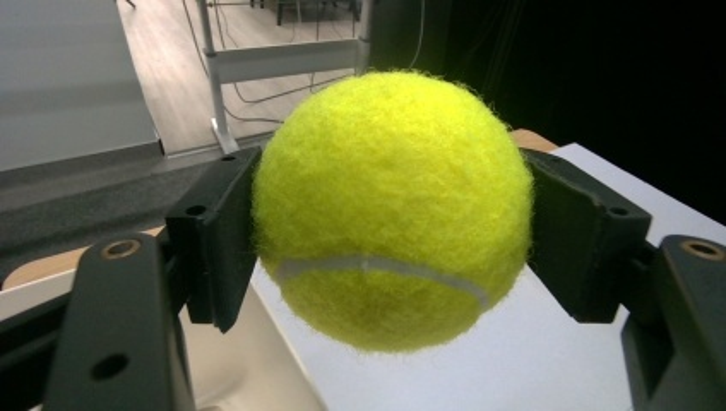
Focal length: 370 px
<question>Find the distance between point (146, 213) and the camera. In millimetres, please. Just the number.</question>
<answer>1374</answer>
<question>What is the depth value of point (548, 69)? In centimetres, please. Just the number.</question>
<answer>137.8</answer>
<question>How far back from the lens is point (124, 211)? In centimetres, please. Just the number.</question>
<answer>136.8</answer>
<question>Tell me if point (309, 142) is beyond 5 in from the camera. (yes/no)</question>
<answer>no</answer>
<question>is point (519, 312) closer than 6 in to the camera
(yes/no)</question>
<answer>no</answer>
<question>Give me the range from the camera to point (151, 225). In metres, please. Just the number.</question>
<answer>1.327</answer>
